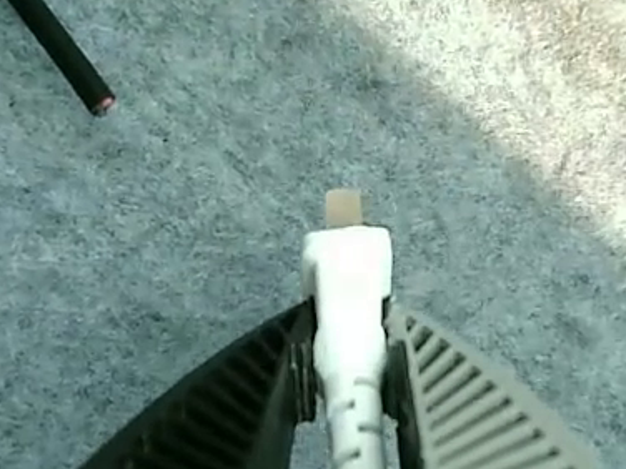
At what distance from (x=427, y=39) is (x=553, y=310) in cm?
7.7

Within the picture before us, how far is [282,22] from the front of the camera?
16.5 centimetres

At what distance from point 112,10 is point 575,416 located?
0.155 metres

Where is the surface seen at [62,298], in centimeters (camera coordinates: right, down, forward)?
(-6.0, 1.5, 18.5)

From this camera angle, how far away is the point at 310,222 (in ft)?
0.592

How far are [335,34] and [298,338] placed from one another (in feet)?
0.249

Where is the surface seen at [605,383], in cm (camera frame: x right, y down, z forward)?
(7.9, 4.0, 19.9)

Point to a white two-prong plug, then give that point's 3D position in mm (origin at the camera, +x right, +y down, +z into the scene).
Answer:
[345,278], at (5, 7, 124)

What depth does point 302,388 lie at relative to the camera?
0.121 m

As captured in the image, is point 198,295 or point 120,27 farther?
point 198,295

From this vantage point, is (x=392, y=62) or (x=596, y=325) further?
(x=596, y=325)

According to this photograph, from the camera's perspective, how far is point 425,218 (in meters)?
0.181

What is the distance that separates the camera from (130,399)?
0.641 feet

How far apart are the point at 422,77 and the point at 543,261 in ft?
0.186

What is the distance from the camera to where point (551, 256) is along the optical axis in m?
0.186

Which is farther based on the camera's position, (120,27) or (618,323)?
(618,323)

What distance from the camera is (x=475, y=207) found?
18.1 centimetres

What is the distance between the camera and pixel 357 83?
0.557 feet
